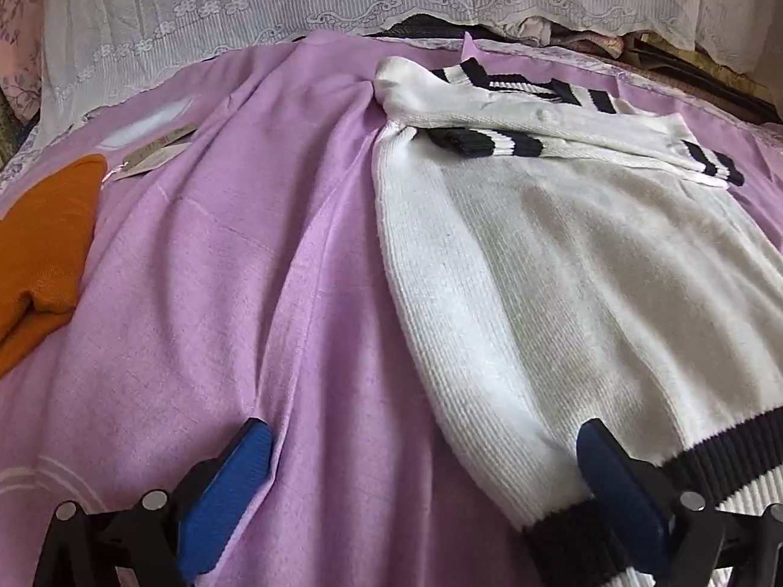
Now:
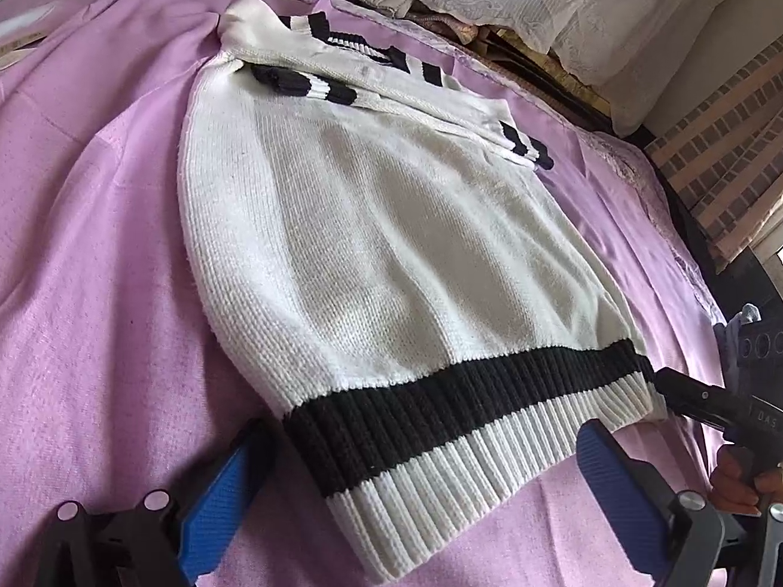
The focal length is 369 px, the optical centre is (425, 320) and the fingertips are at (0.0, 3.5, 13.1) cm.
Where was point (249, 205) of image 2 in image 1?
[467, 297]
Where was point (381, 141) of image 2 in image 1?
[584, 196]
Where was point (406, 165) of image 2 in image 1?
[616, 223]
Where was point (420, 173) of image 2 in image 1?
[631, 228]
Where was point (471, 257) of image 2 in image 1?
[697, 323]
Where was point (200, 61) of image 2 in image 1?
[371, 136]
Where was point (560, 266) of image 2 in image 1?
[775, 306]
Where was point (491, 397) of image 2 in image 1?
[718, 479]
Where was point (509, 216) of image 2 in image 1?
[721, 257]
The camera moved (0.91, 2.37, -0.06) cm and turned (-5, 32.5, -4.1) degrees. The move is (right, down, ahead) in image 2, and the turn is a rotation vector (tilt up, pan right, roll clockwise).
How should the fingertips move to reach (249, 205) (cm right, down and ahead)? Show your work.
Same point in image 1: (467, 297)
Lens distortion: too large to triangulate
Depth by eye: about 13.8 cm
Right of the camera: about -7.5 cm
Down from the camera: about -4.9 cm
From the fingertips = (right, down, depth) - fingertips = (-7.5, -4.9, 13.8) - (0.0, 3.5, 13.1) = (-7.5, -8.4, 0.7) cm
Between the fingers? no
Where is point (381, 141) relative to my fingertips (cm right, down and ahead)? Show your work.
Same point in image 1: (584, 196)
Lens distortion: too large to triangulate
Depth by eye: about 21.0 cm
Right of the camera: about -2.7 cm
Down from the camera: about -11.2 cm
From the fingertips = (right, down, depth) - fingertips = (-2.7, -11.2, 21.0) - (0.0, 3.5, 13.1) = (-2.7, -14.7, 7.9) cm
Between the fingers? no
